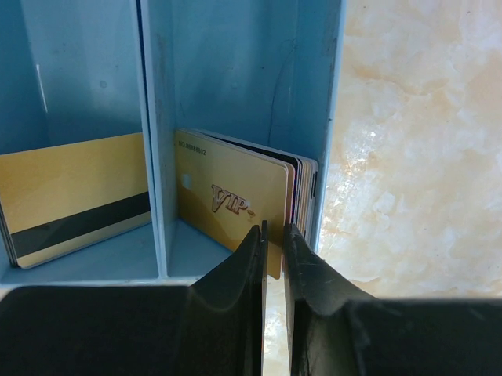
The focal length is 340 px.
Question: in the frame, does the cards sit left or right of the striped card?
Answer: Right.

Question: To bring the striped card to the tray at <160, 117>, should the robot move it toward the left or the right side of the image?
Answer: Right.

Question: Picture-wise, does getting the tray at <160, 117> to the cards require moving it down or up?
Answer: Down.

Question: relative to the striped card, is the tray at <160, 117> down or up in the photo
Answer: Up.

